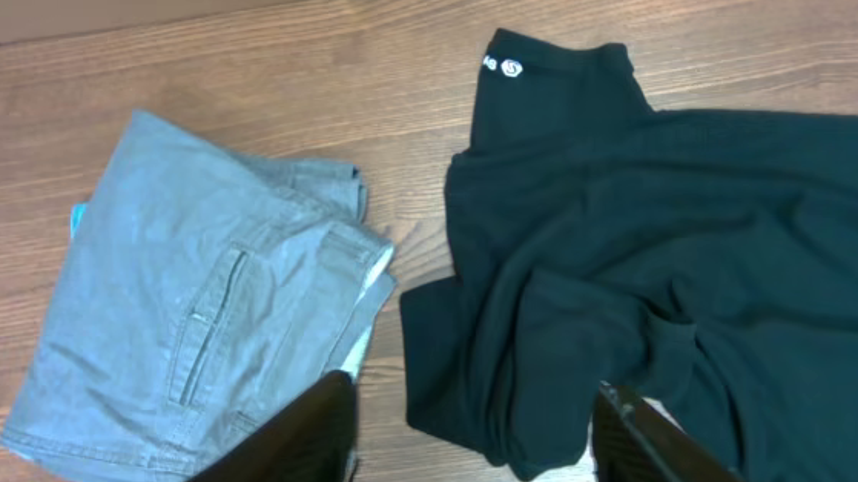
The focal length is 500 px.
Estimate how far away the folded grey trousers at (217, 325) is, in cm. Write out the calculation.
Physical span ≈ 25.8 cm
Opposite edges: (59, 274), (357, 370)
Apparent span = √((357 - 59)² + (370 - 274)²) = 313 px
Depth = focal length · physical span / apparent span = 500 · 25.8 / 313 = 41.2 cm
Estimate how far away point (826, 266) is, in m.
0.46
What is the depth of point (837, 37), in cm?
50.3
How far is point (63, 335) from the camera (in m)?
0.39
